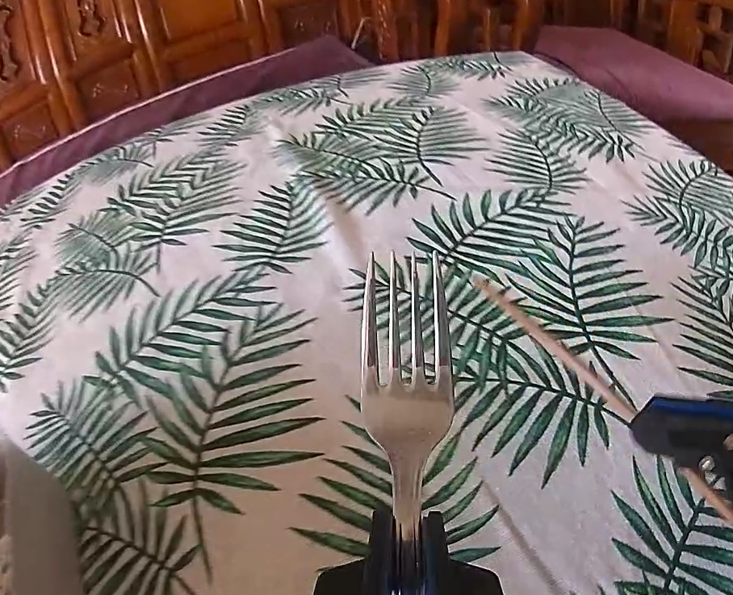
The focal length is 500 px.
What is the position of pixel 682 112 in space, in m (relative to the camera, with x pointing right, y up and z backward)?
(0.581, 0.392, -0.769)

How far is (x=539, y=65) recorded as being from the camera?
564mm

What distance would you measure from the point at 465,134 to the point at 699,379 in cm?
28.5

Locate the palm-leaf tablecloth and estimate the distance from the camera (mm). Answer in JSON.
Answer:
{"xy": [571, 194], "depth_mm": 335}

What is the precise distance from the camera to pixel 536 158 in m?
0.377

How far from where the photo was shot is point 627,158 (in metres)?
0.377

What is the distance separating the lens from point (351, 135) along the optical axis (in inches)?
16.93

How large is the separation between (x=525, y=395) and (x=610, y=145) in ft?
0.972

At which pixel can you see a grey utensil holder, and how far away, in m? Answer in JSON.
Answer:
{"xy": [30, 581], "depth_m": 0.133}

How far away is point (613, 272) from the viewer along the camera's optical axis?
27.4 centimetres

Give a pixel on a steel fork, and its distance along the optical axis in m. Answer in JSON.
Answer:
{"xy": [407, 420], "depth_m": 0.141}

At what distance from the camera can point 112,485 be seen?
0.208 meters

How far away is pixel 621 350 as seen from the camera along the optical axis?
0.232 m

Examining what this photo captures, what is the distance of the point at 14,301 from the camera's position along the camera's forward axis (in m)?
0.334

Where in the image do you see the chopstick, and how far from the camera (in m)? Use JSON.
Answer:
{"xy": [559, 347], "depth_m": 0.237}

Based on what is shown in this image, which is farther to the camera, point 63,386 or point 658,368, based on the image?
point 63,386

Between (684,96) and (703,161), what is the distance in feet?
1.849

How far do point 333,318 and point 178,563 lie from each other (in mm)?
146

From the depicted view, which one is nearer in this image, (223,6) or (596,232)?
(596,232)

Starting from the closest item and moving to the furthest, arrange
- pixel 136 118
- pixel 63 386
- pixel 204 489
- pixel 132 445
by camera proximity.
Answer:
pixel 204 489
pixel 132 445
pixel 63 386
pixel 136 118

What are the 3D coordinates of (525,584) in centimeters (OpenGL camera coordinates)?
(6.0, -10.6, -15.6)
